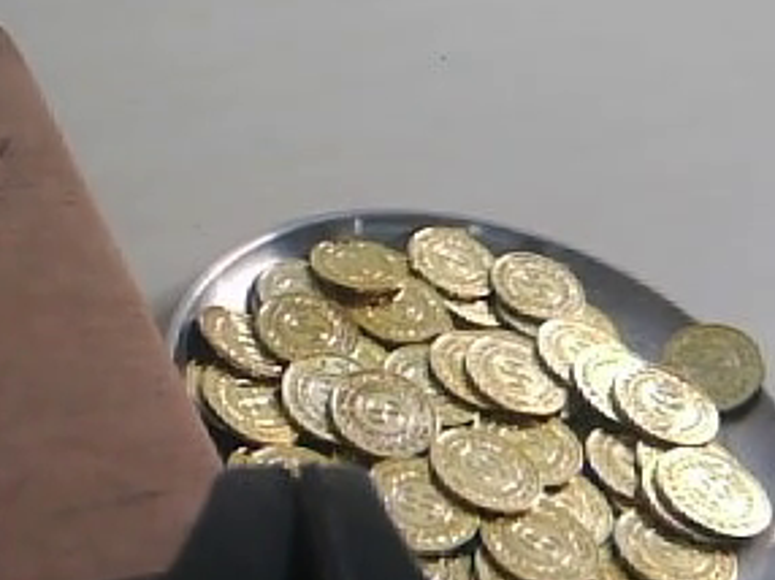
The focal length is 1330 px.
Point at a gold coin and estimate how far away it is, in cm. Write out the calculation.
Location: (480, 470)
Edge pixels: (434, 442), (534, 502)
Span in pixels = √((534 − 434)² + (502 − 442)²) = 117 px
Physical span ≈ 3.4 cm
Depth = focal length × physical span ÷ span in pixels = 1330 × 3.4 ÷ 117 = 38.6 cm
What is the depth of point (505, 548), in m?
0.37
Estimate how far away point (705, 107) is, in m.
0.65
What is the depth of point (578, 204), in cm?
54.9
